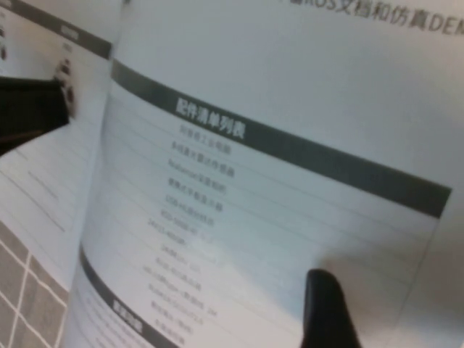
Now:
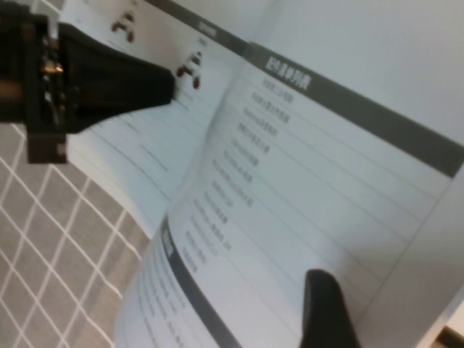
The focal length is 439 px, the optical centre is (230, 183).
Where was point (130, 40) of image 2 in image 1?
[3, 57]
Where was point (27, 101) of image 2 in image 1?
out of view
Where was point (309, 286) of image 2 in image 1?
on the gripper
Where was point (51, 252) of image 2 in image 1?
out of view
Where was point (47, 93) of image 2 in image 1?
out of view
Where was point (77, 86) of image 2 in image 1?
out of view
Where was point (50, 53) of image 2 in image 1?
out of view
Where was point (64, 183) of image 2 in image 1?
out of view
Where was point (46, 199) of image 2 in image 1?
out of view
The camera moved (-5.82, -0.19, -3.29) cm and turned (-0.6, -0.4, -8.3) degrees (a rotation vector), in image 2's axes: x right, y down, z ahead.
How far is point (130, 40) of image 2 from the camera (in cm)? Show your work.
In image 1: (3, 57)
Lens distortion: small
Corrected for the turn = (3, 57) rotated by (0.6, 0.4, 8.3) degrees = (27, 21)
Disparity in x = 27 - 130 = -103 px
Pixels from centre = 27 - 230 = -203 px
Depth = (focal length × move right - pixels from centre × move ahead) / disparity = (439 × (-5.82) - (-203) × (-3.29)) / (-103) = (-2554.98 - 667.87) / (-103) = -3222.85 / (-103) = 31.3 cm
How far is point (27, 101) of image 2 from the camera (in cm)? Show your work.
In image 1: out of view, so can't triangulate
Depth ≈ 23.7 cm
